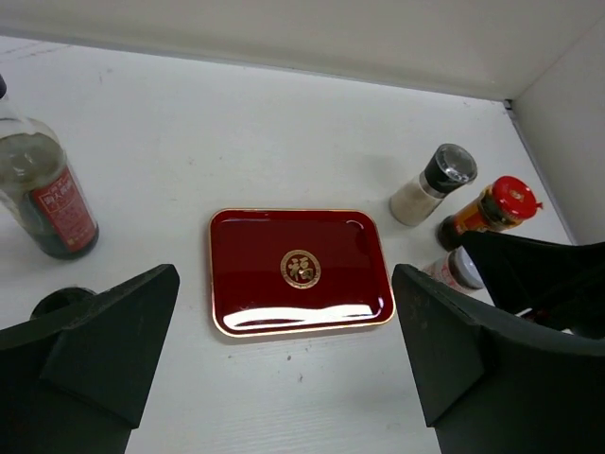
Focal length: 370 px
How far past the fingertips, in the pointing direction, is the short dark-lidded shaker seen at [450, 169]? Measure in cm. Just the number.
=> 28.1
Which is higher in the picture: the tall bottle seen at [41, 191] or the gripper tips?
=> The tall bottle seen at [41, 191].
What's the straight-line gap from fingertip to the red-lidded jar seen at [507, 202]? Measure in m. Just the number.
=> 0.432
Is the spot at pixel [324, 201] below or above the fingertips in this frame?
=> Above.
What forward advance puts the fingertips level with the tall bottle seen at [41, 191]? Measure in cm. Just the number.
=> 13.7
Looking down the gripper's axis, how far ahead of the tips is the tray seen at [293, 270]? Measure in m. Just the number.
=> 0.192
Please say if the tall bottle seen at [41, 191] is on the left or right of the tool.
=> left
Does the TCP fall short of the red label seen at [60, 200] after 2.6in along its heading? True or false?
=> True.
